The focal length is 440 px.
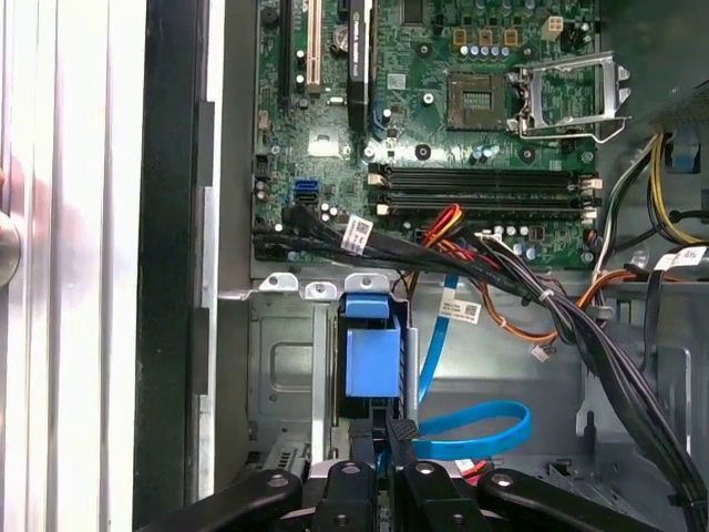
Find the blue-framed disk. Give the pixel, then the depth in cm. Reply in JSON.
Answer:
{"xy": [372, 361], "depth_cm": 17.1}

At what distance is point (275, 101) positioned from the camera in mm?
315

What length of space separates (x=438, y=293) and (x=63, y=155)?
303 millimetres

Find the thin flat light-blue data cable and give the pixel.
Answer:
(479, 448)

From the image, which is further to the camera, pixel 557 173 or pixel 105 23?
pixel 105 23

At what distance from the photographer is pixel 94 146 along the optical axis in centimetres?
33.4

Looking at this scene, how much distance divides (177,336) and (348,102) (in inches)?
6.50

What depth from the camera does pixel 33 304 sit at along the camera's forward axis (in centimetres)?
33.2

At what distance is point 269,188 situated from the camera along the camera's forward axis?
1.024 feet

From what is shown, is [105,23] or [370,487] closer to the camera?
[370,487]

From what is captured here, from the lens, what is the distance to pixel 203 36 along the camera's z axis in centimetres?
16.1

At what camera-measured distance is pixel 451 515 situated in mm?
86

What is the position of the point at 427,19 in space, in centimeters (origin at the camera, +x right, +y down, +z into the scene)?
(5.5, -18.3, 31.8)

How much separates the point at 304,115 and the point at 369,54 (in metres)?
0.082

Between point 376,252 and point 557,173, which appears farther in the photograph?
point 557,173

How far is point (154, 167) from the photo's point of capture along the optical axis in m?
0.156

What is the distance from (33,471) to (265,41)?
0.365m

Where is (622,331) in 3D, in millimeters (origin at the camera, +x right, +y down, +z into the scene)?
(169, 38, 272)

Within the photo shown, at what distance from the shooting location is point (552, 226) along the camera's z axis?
0.312m
